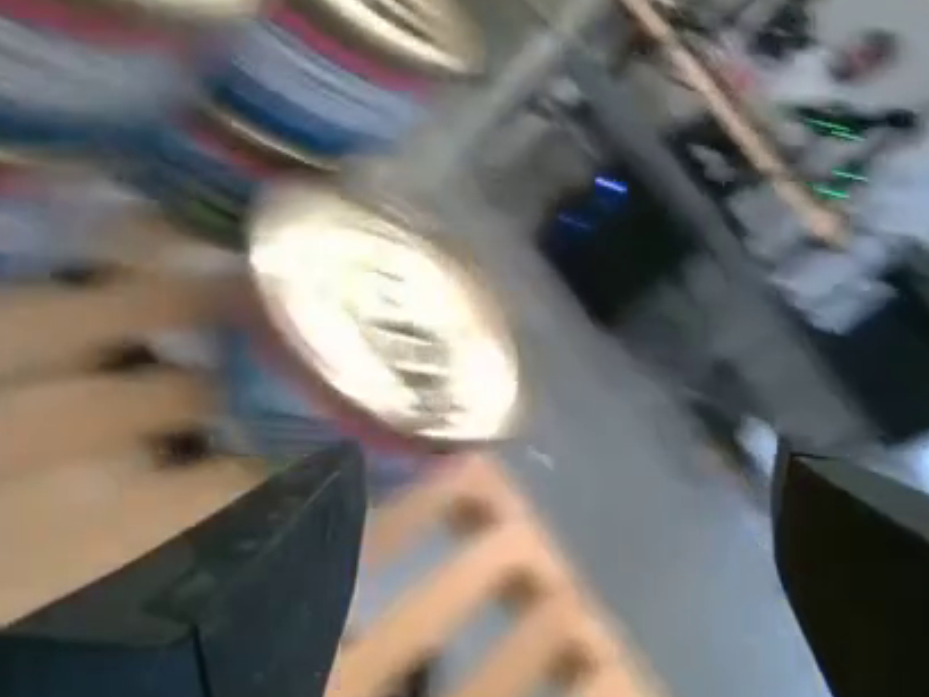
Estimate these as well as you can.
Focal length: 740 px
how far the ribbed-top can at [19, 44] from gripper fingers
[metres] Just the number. 0.113
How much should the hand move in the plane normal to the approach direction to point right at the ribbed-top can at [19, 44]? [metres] 0.088 left and 0.061 up
